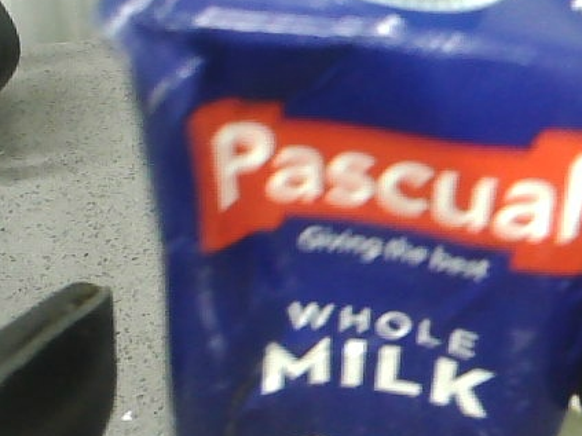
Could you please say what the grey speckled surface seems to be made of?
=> Stone or a stone-like material
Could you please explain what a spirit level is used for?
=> A spirit level is used to check whether a surface is perfectly horizontal or vertical.
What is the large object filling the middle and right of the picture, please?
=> A carton of Pascual whole milk
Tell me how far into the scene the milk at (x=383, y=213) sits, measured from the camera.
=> approx. 0.090 metres
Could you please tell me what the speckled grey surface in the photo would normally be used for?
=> It is normally used for resting things on, such as when preparing food or working.
